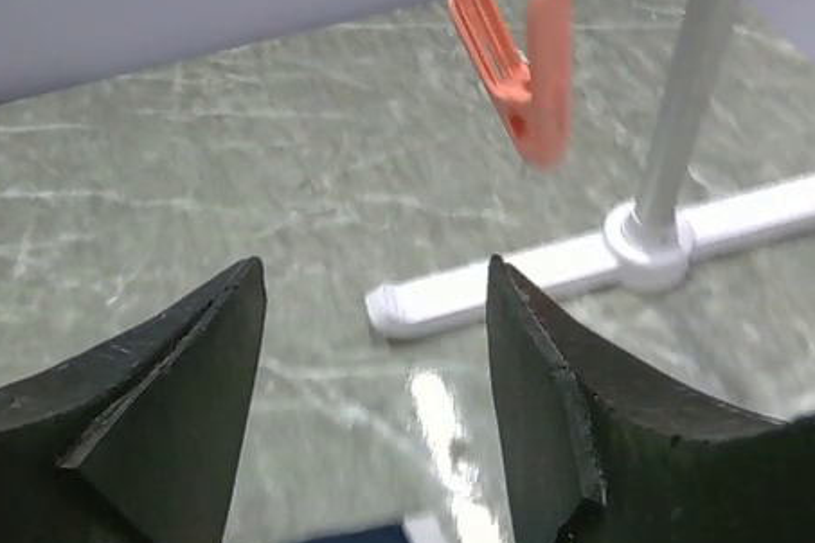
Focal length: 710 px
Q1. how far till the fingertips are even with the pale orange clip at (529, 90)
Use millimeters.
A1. 61mm.

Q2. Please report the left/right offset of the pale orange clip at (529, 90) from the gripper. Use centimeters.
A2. Right: 4.1cm.

